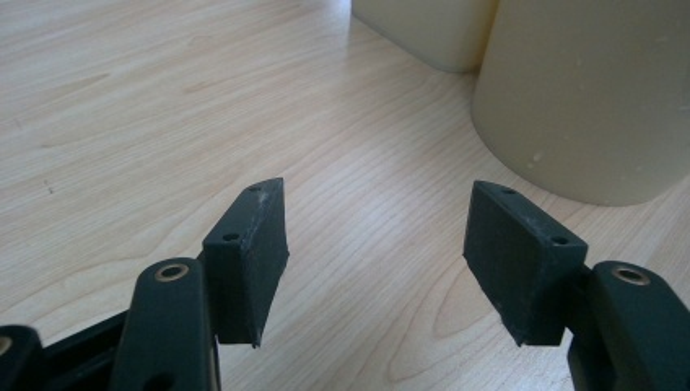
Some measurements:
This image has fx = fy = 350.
[request] What's the distance to point 223,277 from the camera position?
[reply] Estimated at 0.073 metres.
[request] Which of these two is further from the camera: point 601,20, point 236,31?
[reply] Point 236,31 is the farther one.
[request] Estimate depth: point 139,65.
[reply] Roughly 0.266 metres from the viewpoint.
[request] What's the distance to point 446,95 from the camera position?
[reply] 0.257 metres, roughly.
